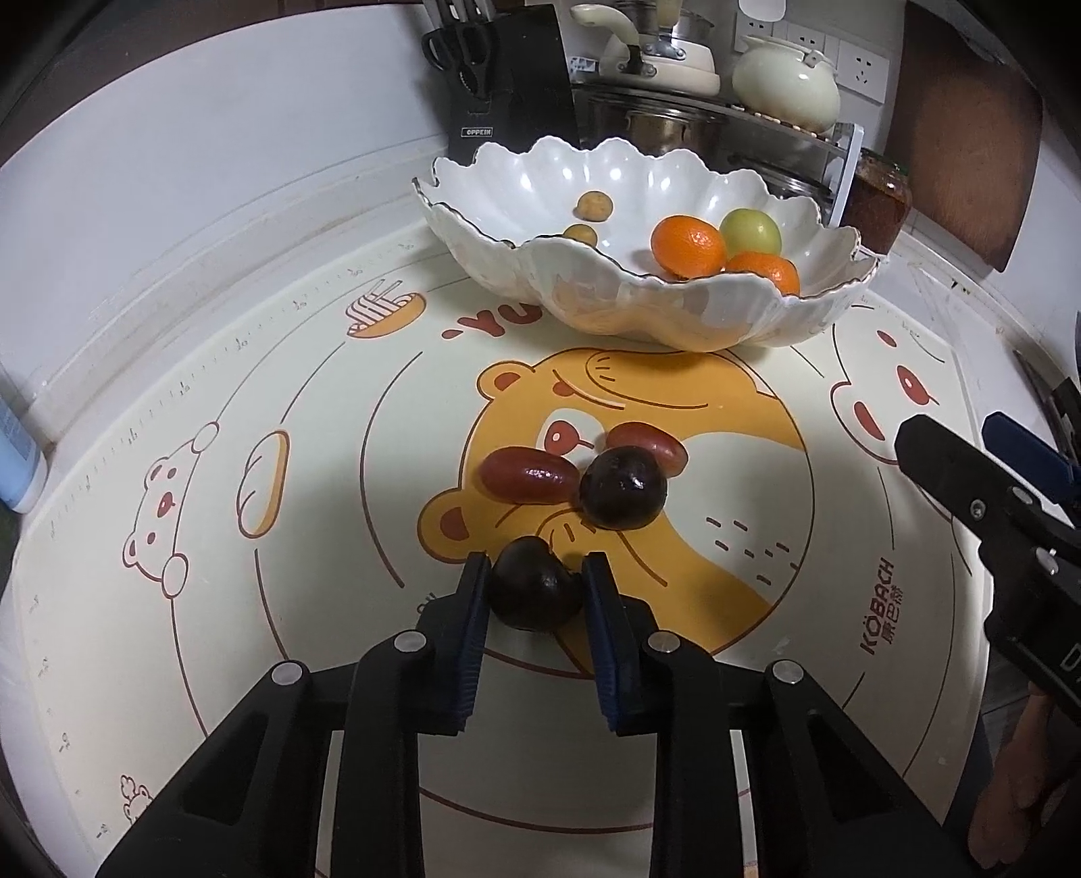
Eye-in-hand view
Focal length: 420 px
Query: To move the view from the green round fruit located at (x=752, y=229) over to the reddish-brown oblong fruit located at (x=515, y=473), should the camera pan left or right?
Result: Left.
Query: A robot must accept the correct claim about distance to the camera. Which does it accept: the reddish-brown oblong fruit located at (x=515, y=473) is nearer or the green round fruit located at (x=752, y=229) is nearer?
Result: The reddish-brown oblong fruit is nearer.
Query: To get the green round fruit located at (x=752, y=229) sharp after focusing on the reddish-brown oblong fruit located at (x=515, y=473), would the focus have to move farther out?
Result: Yes.
